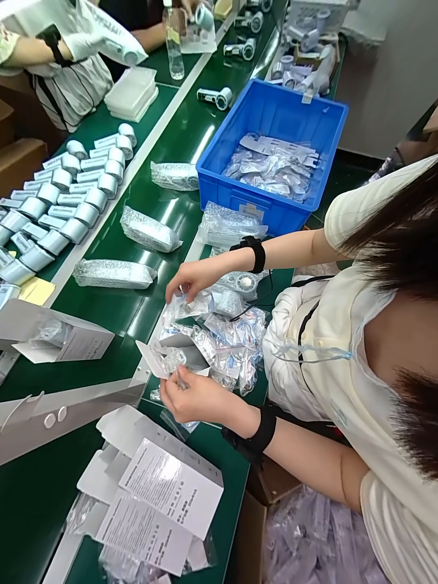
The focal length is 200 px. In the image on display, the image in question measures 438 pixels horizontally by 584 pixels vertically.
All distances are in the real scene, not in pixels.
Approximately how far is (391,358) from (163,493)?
39.9 cm

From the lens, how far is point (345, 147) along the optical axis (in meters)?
1.483

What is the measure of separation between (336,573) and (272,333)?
91.1 centimetres

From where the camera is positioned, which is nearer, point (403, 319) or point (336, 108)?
point (403, 319)

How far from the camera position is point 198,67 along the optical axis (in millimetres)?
897

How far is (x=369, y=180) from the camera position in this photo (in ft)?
5.585

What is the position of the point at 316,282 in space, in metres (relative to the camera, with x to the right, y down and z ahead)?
(0.217, -0.021, 0.442)

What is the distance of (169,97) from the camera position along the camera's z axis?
3.068 ft

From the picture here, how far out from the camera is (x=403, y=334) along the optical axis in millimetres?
184

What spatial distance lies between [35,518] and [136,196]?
1.379 meters

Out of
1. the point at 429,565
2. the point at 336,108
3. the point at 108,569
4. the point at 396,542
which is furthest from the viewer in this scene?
the point at 336,108

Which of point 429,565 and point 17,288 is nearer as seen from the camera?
point 429,565

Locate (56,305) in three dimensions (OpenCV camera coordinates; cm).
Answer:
(-46.8, 3.9, 57.6)

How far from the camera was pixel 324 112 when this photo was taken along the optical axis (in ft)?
2.165

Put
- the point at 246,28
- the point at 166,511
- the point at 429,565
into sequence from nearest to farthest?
the point at 429,565, the point at 166,511, the point at 246,28

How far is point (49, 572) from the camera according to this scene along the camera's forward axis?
423 millimetres

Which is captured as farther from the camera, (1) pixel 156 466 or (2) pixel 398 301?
(1) pixel 156 466

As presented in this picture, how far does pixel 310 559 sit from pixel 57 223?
139.4 cm

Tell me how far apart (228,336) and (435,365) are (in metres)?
0.399

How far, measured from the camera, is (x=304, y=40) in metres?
0.864

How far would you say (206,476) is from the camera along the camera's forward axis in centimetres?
34.8

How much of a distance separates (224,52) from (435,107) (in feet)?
5.745

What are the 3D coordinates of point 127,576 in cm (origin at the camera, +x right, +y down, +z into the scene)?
(-17.7, 54.9, 38.4)
